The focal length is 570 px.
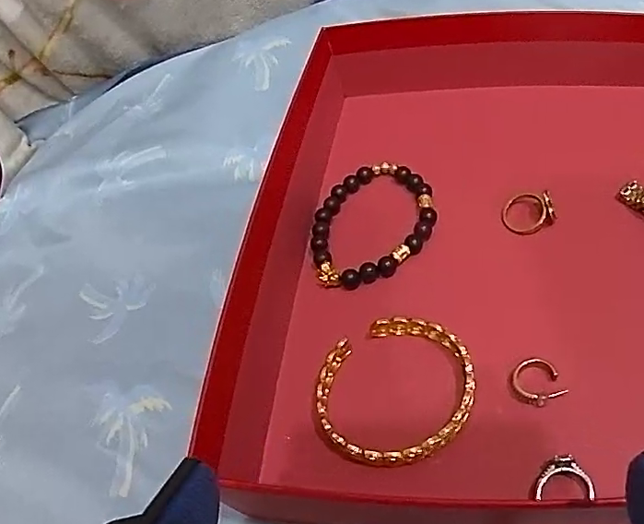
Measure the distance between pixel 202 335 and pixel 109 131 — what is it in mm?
187

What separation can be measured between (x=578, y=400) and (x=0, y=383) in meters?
0.278

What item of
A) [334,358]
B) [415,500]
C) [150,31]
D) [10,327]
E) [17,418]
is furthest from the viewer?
[150,31]

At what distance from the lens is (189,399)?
0.230m

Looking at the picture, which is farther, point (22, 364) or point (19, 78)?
point (19, 78)

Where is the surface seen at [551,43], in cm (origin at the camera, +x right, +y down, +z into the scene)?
(11.7, -11.8, 26.7)

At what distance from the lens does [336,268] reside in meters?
0.246

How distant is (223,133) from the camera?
1.094 feet

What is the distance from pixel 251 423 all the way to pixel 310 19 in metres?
0.285

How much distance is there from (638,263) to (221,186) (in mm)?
219

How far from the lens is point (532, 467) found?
17.2 cm

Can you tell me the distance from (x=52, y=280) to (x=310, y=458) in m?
0.198

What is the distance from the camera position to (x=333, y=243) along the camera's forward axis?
0.840 feet

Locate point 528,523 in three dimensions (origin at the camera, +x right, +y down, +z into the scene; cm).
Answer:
(5.6, 7.3, 13.9)

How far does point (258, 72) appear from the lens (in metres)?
0.358

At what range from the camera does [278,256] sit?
0.230 meters

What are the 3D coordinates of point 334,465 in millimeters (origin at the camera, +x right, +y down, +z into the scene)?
(3, 71, 192)

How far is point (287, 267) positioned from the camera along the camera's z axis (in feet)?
0.780

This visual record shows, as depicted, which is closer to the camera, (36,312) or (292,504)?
(292,504)

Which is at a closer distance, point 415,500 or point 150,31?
point 415,500

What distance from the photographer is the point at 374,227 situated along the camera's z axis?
255mm

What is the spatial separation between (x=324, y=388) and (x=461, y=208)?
10.3 centimetres

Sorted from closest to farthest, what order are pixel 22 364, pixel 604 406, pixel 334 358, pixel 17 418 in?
pixel 604 406, pixel 334 358, pixel 17 418, pixel 22 364
